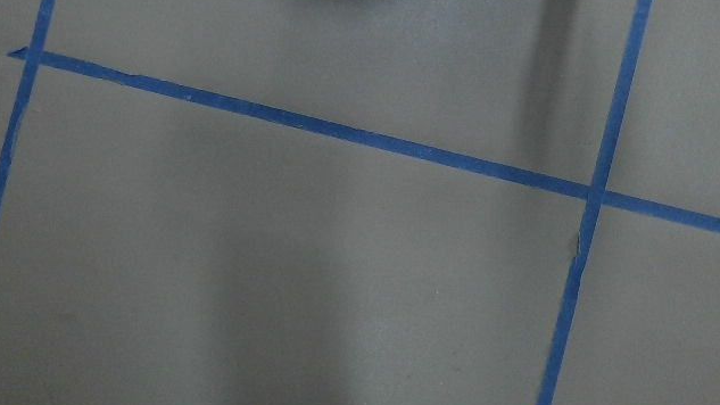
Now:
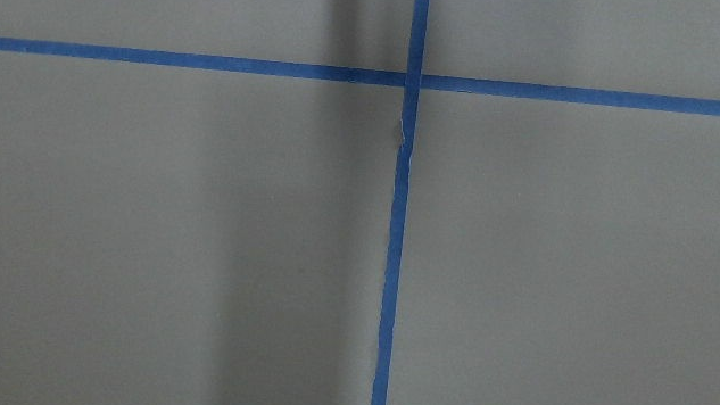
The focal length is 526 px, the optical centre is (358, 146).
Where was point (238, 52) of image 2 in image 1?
[420, 139]
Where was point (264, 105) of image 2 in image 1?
[441, 196]
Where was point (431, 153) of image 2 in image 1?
[604, 270]
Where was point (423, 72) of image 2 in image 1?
[607, 188]
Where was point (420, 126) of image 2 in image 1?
[597, 242]
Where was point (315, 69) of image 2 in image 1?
[498, 169]
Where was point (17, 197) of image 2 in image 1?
[161, 253]
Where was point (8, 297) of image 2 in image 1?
[138, 357]
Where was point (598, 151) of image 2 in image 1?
out of view
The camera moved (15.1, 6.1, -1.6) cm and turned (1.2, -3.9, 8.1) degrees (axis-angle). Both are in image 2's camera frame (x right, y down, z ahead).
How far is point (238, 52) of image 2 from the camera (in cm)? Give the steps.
Same point in image 1: (420, 139)
Lens distortion: small
Corrected for the turn = (420, 139) rotated by (-1.2, 3.9, -8.1) degrees = (456, 139)
Parallax in x = 456 - 238 = 218 px
Pixels from centre = 456 - 358 = 98 px
Depth = (focal length * move right - pixels from centre * move ahead) / parallax = (526 * 15.1 - 98 * (-1.6)) / 218 = (7942.6 - (-156.8)) / 218 = 8099.4 / 218 = 37.2 cm
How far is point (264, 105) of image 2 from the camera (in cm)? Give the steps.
Same point in image 1: (441, 196)
Lens distortion: small
Corrected for the turn = (441, 196) rotated by (-1.2, 3.9, -8.1) degrees = (485, 193)
Parallax in x = 485 - 264 = 221 px
Pixels from centre = 485 - 358 = 127 px
Depth = (focal length * move right - pixels from centre * move ahead) / parallax = (526 * 15.1 - 127 * (-1.6)) / 221 = (7942.6 - (-203.2)) / 221 = 8145.8 / 221 = 36.9 cm
